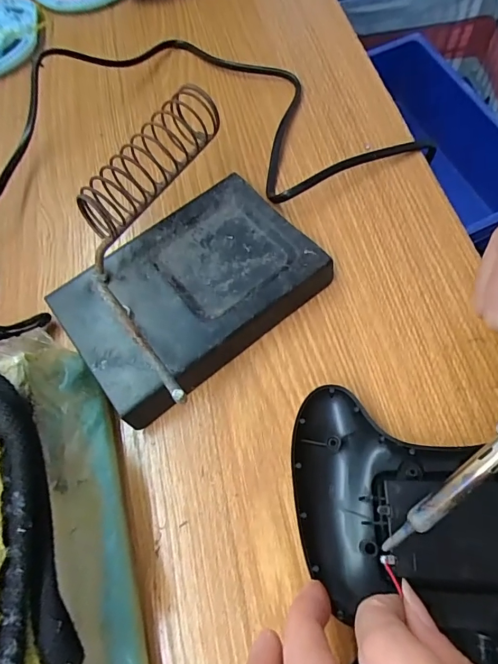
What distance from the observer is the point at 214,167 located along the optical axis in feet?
0.900

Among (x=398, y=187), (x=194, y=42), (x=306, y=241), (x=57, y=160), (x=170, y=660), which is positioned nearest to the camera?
(x=170, y=660)

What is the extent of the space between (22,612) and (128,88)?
33.2 centimetres

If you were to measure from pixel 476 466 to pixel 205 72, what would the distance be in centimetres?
32.4

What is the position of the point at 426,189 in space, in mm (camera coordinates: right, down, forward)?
(104, -83, 248)

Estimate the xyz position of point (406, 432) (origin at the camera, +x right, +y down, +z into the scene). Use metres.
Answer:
(0.071, 0.046, 0.192)

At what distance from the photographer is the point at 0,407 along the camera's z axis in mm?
154

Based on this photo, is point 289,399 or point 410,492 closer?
point 410,492

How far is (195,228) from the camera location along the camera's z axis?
9.26 inches

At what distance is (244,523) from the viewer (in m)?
0.185

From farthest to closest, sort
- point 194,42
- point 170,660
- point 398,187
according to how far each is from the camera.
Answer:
point 194,42, point 398,187, point 170,660

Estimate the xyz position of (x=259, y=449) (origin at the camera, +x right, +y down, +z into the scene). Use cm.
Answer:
(0.5, 5.5, 19.8)

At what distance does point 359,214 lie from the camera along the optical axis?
24.7 cm

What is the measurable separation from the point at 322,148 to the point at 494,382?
17.4 cm

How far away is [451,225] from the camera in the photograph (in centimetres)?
23.9

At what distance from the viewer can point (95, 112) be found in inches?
12.36

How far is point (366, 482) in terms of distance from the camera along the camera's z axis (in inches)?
7.06

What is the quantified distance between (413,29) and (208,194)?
1.028 metres

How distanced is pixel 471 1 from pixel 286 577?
4.054 feet

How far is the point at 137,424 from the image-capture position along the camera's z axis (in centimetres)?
20.4

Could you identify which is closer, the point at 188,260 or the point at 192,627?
the point at 192,627

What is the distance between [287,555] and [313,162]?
0.224m

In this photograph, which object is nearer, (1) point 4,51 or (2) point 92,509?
(2) point 92,509
